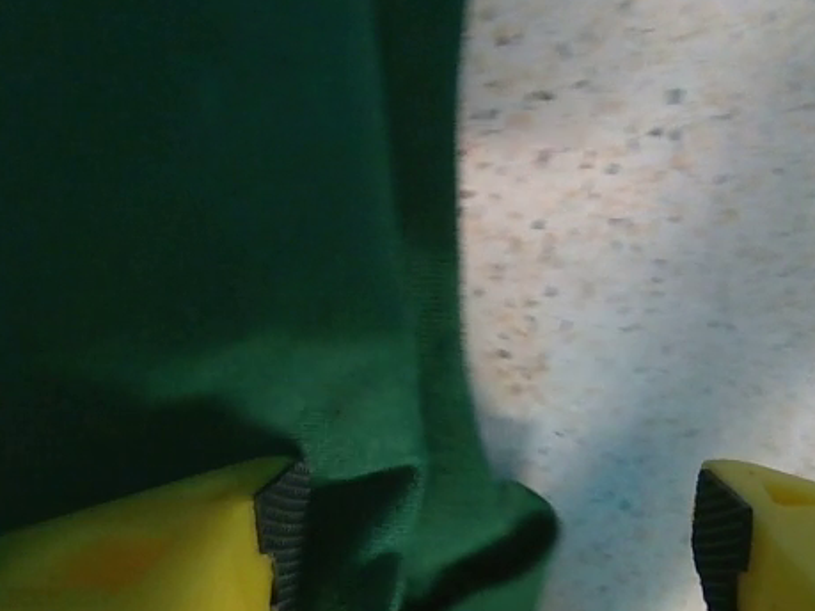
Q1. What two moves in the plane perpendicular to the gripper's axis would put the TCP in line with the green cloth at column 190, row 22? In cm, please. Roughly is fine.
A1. left by 4, up by 6

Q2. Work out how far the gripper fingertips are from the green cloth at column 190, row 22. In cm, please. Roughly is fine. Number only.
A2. 7

